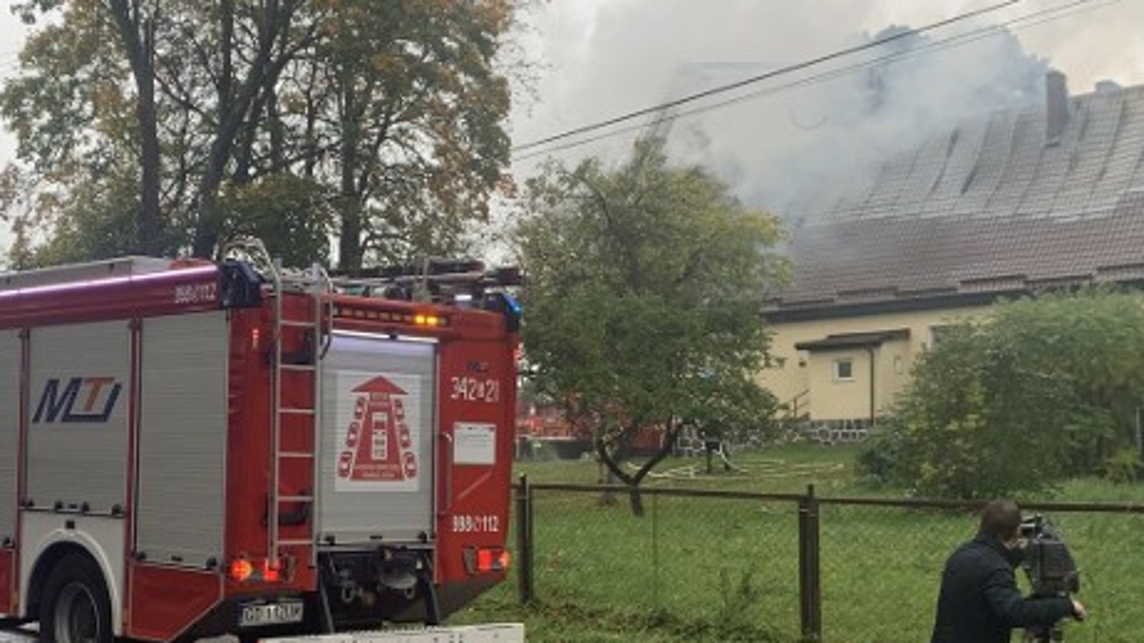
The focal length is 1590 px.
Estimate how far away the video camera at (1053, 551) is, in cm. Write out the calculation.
Endpoints: (1034, 514), (1066, 597)
True size ≈ 39.6 cm
Size in pixels = √((1066 − 1034)² + (597 − 514)²) = 89 px
Distance = focal length × true size / size in pixels = 1590 × 39.6 / 89 = 707.5 cm
